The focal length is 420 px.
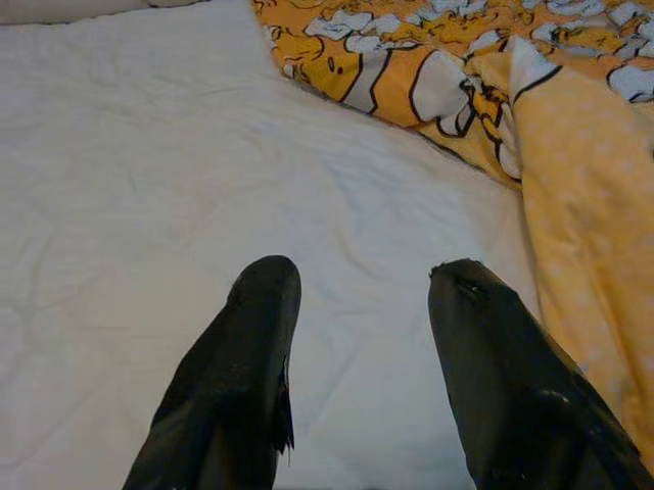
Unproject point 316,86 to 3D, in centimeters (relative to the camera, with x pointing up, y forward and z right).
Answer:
(24.5, 63.3, -2.3)

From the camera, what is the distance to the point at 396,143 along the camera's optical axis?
54.8 centimetres

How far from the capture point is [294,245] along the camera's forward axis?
42.0 centimetres

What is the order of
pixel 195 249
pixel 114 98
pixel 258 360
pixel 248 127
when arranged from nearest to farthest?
pixel 258 360, pixel 195 249, pixel 248 127, pixel 114 98

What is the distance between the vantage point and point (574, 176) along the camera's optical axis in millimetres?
363

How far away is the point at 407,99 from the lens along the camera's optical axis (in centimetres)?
55.0

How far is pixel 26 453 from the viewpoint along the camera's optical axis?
29.1cm

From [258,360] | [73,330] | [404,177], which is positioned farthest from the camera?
[404,177]

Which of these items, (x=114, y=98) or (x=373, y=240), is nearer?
(x=373, y=240)

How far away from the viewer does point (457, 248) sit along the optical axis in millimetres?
408

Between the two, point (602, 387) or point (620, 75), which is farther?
point (620, 75)

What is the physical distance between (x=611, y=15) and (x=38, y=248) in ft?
3.434

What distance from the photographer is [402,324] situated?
13.87 inches

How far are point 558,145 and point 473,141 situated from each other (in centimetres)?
11.6

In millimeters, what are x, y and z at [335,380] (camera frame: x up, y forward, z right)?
(-103, 323, 3)

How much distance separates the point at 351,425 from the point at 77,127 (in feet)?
1.920

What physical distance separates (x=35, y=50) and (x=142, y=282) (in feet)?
2.489

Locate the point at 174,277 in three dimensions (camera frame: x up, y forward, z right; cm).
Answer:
(-2.9, 39.6, -14.9)

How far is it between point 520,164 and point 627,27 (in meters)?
0.584

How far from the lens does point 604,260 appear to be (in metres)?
0.334

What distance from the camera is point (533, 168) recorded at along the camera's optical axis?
1.309 ft

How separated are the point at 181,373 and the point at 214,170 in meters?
0.482
